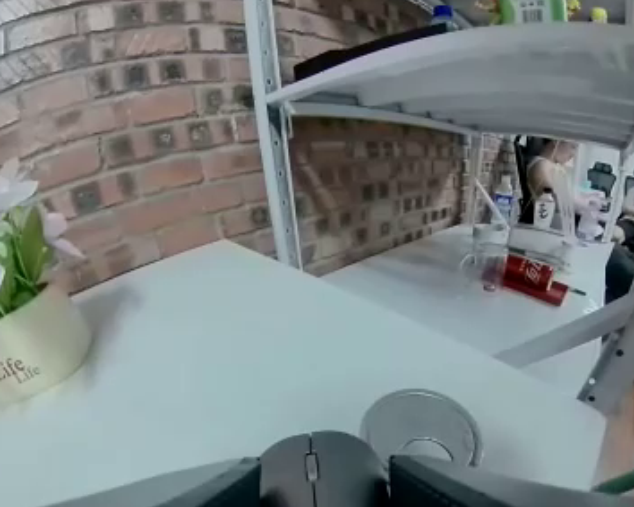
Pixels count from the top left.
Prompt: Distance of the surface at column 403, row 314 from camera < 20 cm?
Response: No.

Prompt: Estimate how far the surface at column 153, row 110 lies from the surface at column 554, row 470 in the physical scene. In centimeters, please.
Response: Just about 64 cm.

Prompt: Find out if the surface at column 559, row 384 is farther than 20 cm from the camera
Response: Yes.

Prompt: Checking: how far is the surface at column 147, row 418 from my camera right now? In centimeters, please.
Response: Roughly 14 cm from the viewpoint.

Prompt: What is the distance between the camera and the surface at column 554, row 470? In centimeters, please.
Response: Estimated at 8 cm.

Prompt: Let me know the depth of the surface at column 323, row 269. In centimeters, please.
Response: It's roughly 73 cm from the lens.

